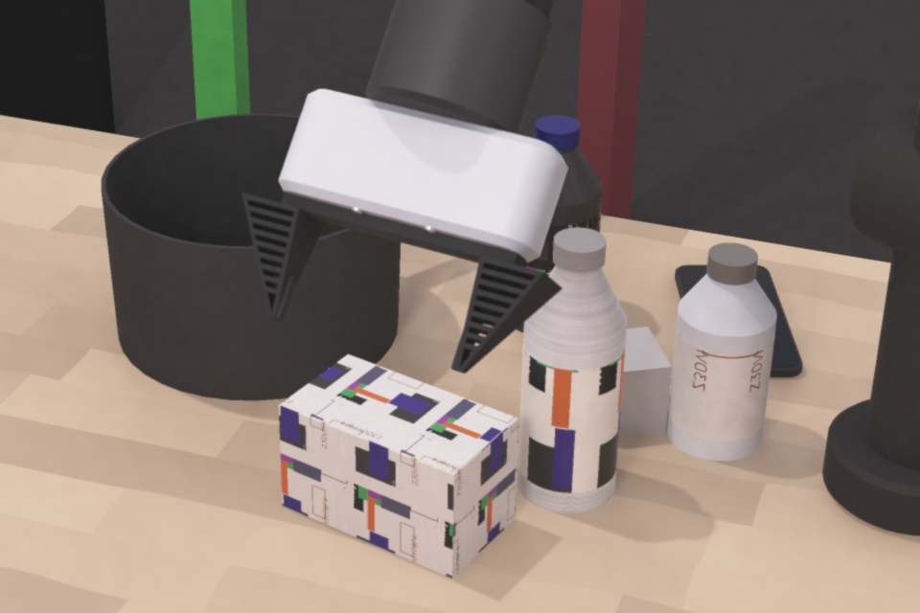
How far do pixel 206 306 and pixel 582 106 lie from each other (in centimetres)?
151.3

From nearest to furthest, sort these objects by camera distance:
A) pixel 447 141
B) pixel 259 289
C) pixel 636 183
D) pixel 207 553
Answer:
pixel 447 141 → pixel 207 553 → pixel 259 289 → pixel 636 183

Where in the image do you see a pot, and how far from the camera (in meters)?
(216, 291), 1.198 meters

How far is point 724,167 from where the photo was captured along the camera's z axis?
309.6 centimetres

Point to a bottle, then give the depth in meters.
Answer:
[722, 359], 1.154 meters

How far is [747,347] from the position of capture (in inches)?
45.31

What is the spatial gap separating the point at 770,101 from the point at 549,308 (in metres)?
2.320

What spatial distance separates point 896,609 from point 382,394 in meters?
0.318

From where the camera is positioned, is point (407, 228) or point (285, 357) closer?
point (407, 228)

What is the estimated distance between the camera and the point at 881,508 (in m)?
1.123

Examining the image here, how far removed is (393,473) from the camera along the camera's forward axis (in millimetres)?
1075

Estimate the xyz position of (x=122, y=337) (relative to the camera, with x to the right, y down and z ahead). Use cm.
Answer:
(-22.8, 2.1, 128.2)

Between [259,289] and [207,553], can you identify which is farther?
[259,289]

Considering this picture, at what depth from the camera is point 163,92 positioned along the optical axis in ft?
10.858

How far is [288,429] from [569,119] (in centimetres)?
31.2

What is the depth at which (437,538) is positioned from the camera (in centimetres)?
107.8

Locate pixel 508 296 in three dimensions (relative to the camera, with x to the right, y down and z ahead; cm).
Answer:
(2.0, -0.4, 78.1)

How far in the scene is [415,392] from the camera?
3.669ft

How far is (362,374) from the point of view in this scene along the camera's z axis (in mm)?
1134
